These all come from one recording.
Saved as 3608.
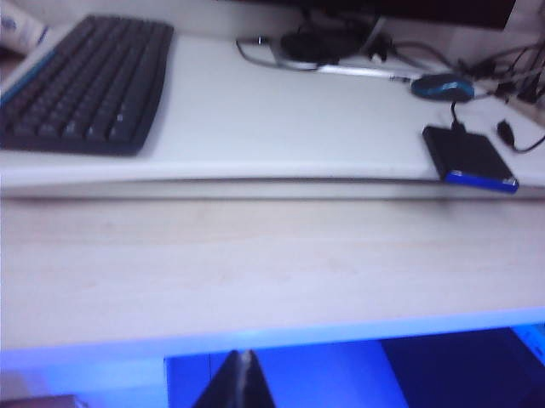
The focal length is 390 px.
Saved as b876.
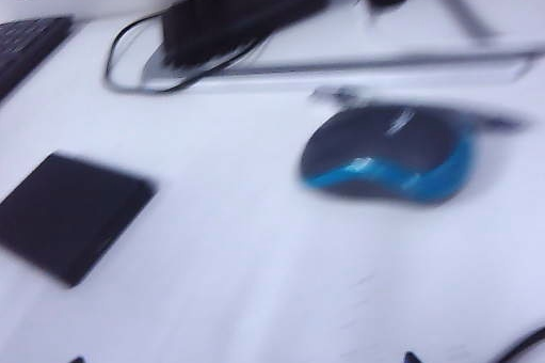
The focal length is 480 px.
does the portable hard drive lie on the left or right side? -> left
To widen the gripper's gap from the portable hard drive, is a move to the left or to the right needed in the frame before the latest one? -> left
